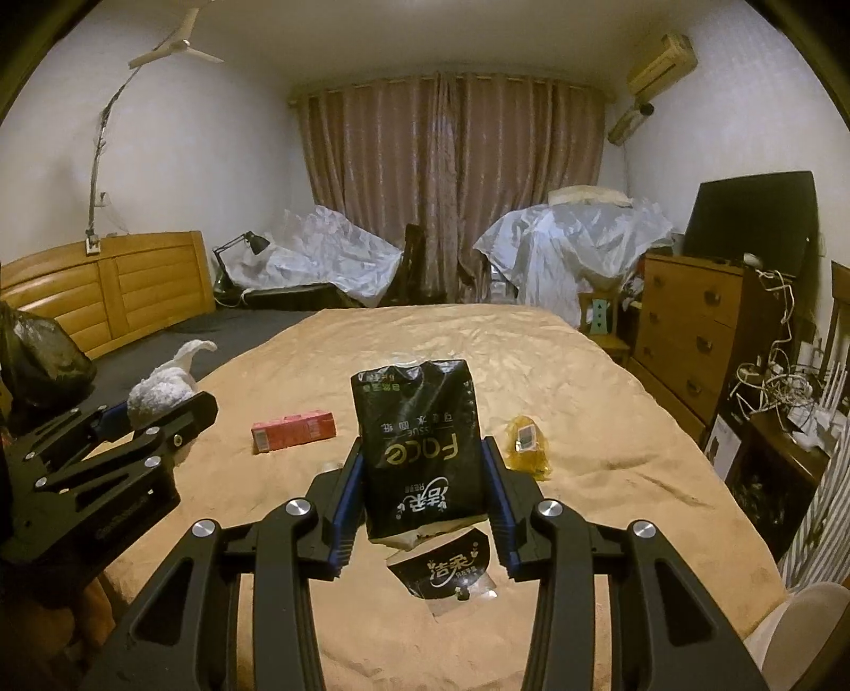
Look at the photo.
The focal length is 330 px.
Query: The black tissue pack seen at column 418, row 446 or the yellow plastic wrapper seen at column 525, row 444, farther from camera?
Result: the yellow plastic wrapper
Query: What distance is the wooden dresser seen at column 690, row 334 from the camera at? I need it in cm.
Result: roughly 103.9 cm
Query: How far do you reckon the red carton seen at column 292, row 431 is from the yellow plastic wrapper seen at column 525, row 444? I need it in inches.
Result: roughly 12.9 in
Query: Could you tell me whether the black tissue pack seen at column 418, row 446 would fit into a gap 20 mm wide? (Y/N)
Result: N
